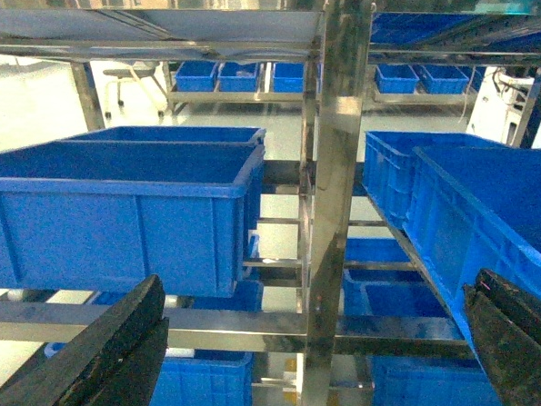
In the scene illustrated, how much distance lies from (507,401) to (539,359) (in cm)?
1.6

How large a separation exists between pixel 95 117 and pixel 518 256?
1.140m

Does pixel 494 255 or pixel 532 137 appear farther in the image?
pixel 532 137

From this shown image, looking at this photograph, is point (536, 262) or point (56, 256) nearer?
point (536, 262)

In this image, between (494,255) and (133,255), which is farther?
(133,255)

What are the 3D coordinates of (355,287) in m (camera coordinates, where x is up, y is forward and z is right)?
(-0.238, 1.023, 0.238)

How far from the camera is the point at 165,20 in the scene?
0.393 metres

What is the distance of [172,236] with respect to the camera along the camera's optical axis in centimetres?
50.4

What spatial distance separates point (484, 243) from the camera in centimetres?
41.2

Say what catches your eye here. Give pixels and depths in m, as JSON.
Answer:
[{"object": "steel post", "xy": [333, 207], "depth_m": 0.380}]

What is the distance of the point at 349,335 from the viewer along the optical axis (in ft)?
1.575

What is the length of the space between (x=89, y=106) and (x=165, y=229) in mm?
786

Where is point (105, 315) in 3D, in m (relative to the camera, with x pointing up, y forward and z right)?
(-0.025, 0.083, -0.036)

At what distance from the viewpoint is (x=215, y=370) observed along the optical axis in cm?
73.7

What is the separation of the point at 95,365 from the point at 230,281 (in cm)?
46.4

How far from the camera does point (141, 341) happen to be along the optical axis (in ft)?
0.288

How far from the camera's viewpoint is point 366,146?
107.2 centimetres

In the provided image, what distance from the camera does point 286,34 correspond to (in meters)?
0.476
